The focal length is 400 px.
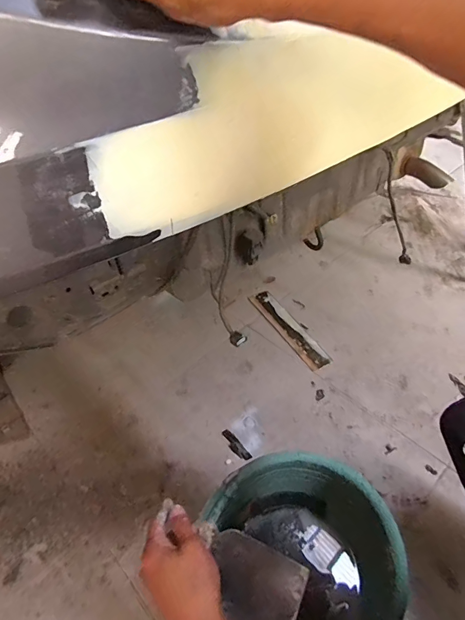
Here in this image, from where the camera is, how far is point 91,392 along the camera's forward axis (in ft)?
3.261

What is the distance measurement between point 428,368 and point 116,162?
3.083 ft

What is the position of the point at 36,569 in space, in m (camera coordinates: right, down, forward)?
(-0.358, 0.476, 0.731)

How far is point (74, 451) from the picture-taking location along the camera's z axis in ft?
2.916

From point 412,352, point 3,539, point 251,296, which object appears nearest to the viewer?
point 3,539

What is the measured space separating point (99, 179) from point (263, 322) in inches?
33.79

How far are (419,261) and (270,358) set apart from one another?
0.632m

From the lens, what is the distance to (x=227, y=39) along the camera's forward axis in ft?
1.019

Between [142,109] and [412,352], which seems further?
[412,352]

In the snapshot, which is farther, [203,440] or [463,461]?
[203,440]

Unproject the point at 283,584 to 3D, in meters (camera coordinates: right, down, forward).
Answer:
(0.048, 0.259, 0.376)

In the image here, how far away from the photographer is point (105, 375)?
102.7 cm

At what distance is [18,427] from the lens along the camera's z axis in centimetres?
58.3

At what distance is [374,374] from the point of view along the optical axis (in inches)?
39.39

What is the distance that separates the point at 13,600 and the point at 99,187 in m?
0.760

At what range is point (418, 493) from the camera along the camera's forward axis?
0.788m

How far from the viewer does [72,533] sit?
0.772 m

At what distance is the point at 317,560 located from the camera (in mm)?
654

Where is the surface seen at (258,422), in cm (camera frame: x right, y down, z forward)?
(6.1, 25.9, 92.4)

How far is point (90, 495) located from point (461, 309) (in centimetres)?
107.4

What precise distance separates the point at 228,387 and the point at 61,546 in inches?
18.55

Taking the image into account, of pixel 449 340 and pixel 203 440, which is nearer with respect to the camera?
pixel 203 440

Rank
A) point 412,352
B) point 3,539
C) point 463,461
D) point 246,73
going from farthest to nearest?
point 412,352 > point 3,539 > point 463,461 > point 246,73
